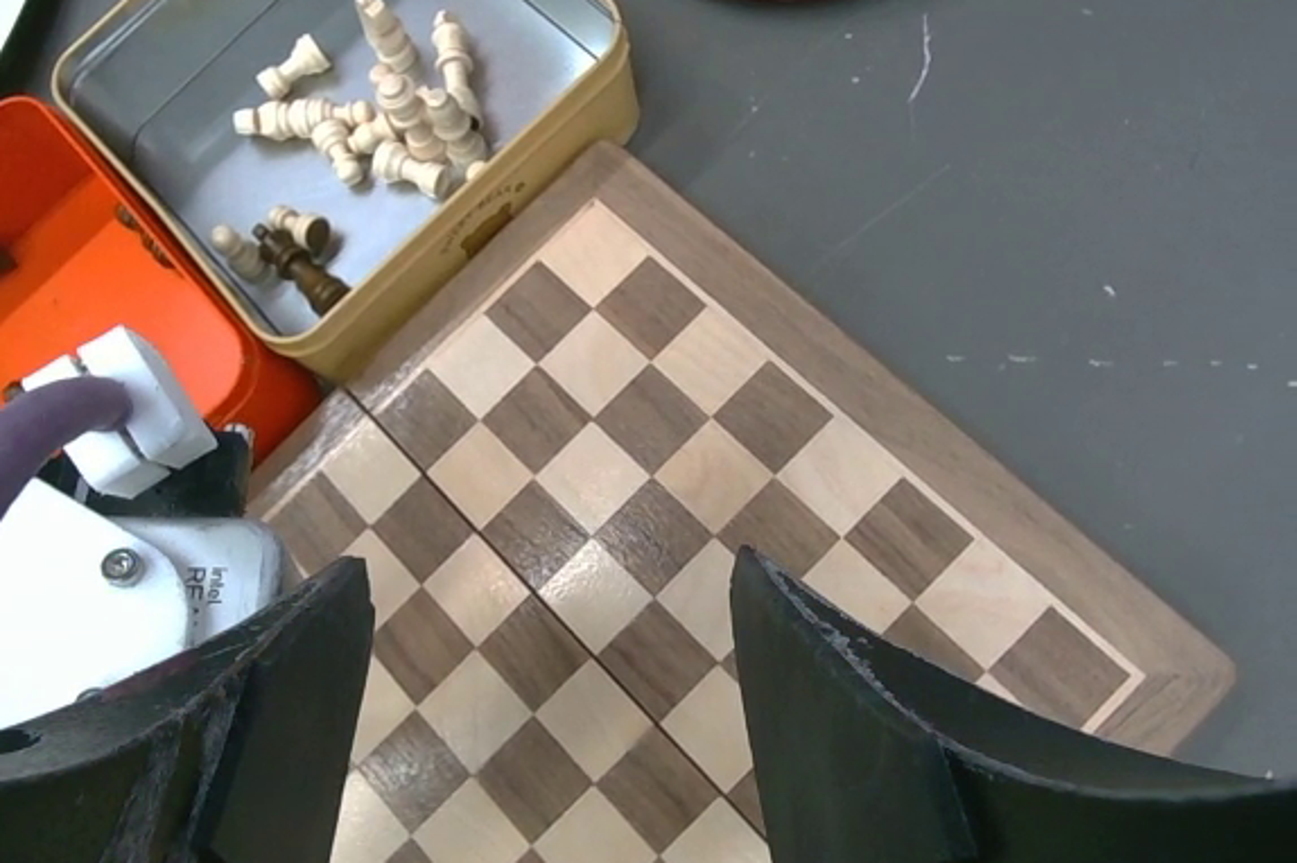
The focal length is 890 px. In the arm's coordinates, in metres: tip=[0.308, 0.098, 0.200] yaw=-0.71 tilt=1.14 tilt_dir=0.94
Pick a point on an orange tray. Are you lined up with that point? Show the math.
Orange tray: pixel (14, 184)
Spot straight below the gripper: (633, 635)
Gap right in the picture ≈ -0.279 m
Gap up in the picture ≈ 0.202 m
Picture right, in the arm's axes = (cos(yaw), sin(yaw)) = (cos(-0.71), sin(-0.71)) = (0.758, -0.652)
Picture up, in the arm's axes = (-sin(yaw), cos(yaw)) = (0.652, 0.758)
Move = gap right × picture right + gap up × picture up = -0.279 × (0.758, -0.652) + 0.202 × (0.652, 0.758) = (-0.080, 0.335) m
Target = tip + move = (0.308, 0.098) + (-0.080, 0.335) = (0.228, 0.433) m
Distance to move = √((-0.080)² + 0.335²) = 0.344 m
Lined up (within 0.02 m)? 0.344 ≥ 0.02, so no
